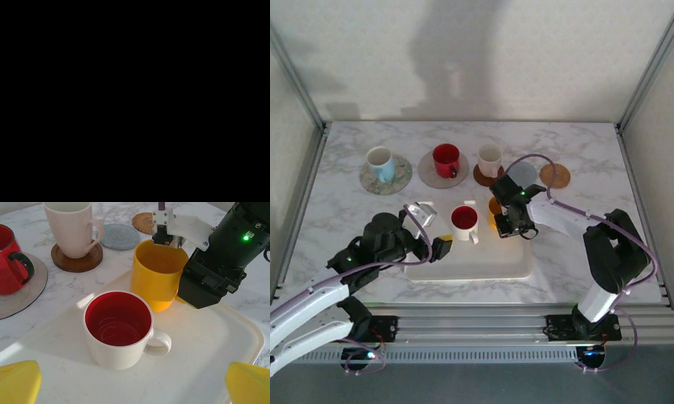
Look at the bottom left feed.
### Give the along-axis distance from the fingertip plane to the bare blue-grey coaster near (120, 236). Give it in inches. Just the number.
16.3

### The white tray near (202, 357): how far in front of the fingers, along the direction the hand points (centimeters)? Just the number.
14.9

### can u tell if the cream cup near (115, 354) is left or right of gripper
left

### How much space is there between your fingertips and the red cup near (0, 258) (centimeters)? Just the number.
28.1

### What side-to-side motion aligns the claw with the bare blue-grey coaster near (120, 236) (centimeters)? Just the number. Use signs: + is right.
-3.5

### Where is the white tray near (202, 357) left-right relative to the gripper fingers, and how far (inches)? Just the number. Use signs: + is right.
4.2

